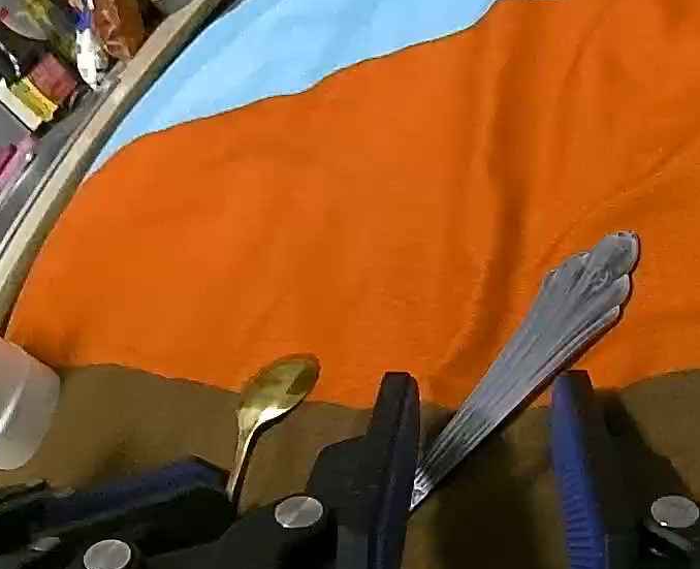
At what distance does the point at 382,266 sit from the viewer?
0.603ft

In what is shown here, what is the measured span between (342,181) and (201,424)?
3.80 inches

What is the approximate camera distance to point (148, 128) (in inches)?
15.57

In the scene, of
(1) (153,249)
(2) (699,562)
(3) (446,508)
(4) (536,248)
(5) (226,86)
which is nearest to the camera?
(2) (699,562)

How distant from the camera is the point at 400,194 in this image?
0.198 m

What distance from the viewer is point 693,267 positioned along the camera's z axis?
118mm

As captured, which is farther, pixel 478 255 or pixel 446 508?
pixel 478 255

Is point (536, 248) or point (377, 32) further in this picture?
point (377, 32)

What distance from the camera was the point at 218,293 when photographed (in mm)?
236

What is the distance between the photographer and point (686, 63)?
5.81 inches

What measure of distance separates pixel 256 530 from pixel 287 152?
0.203 m

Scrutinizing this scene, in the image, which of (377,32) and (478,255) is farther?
(377,32)

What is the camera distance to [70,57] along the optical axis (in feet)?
2.913

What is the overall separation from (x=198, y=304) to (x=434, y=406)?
12.6 centimetres

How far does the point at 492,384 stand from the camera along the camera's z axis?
5.25 inches

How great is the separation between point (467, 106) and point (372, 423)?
0.129 metres

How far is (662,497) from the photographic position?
8.0 centimetres

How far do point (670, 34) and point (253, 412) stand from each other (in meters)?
0.162

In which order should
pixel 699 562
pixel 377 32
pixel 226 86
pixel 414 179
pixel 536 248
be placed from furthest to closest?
pixel 226 86 > pixel 377 32 > pixel 414 179 > pixel 536 248 > pixel 699 562

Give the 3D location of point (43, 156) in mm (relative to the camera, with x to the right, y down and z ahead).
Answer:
(-479, -182, 885)

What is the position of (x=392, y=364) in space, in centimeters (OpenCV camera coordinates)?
(1.0, 2.0, 15.9)

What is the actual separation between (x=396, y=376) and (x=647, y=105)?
0.100 metres

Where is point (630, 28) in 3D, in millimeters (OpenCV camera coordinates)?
(83, -78, 167)
